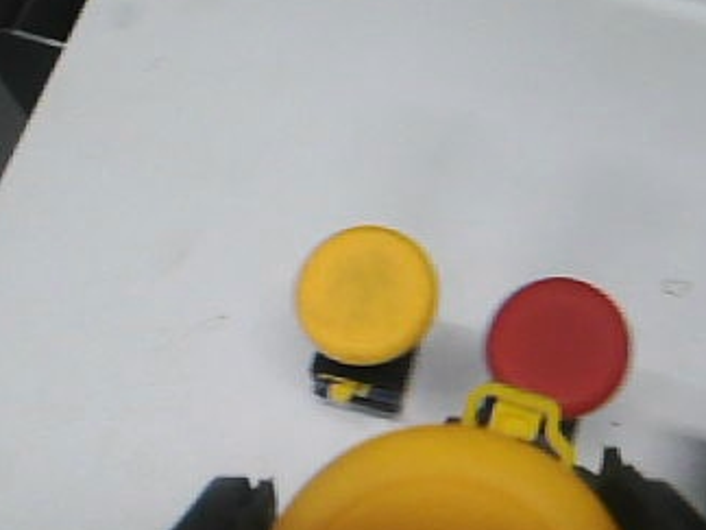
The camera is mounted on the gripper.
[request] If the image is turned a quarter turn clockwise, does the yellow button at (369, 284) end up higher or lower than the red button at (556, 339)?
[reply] Higher.
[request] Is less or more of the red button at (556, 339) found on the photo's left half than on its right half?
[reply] Less.
